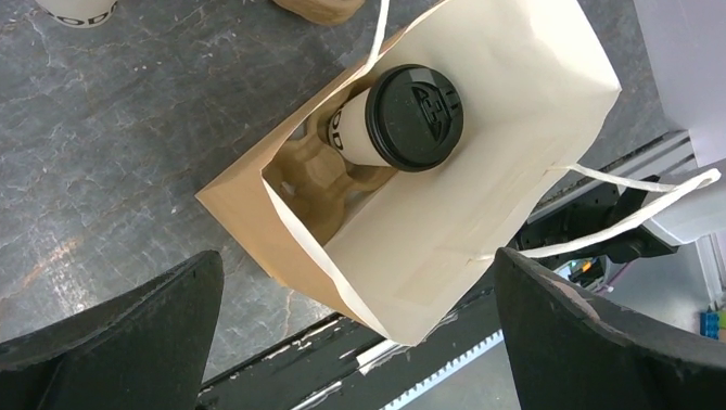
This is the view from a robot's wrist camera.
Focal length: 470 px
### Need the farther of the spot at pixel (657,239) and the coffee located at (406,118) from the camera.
the spot at pixel (657,239)

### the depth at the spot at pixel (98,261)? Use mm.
405 mm

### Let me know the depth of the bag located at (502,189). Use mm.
303 mm

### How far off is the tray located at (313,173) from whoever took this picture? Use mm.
458 mm

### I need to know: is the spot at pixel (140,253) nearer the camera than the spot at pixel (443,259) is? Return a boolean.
false

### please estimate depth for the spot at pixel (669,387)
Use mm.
64 mm

